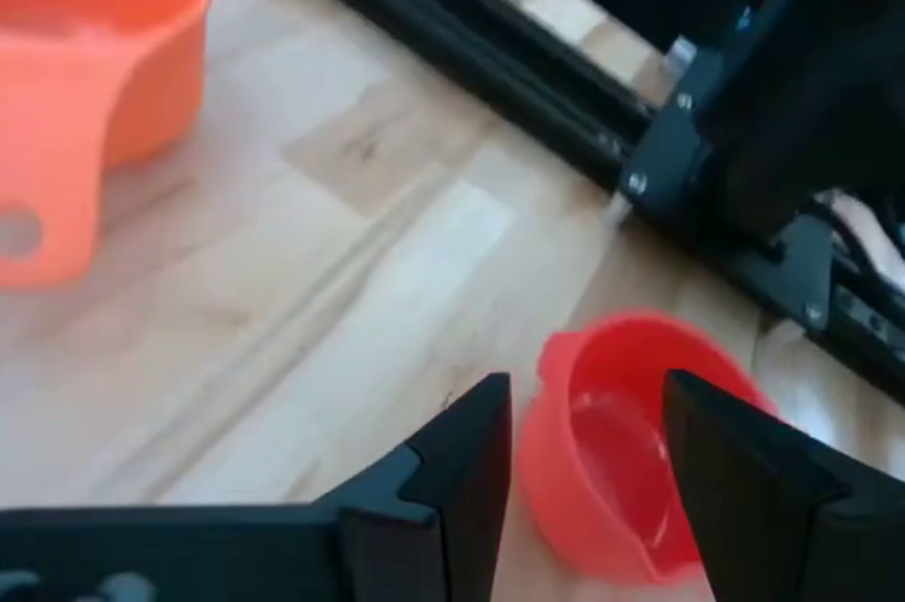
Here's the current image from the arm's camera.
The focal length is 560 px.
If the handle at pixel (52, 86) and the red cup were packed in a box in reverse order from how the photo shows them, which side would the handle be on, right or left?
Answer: right
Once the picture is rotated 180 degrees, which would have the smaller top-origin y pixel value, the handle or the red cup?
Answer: the red cup
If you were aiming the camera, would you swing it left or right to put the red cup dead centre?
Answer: right
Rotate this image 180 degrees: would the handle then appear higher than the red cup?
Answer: no
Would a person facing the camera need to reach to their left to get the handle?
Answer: no
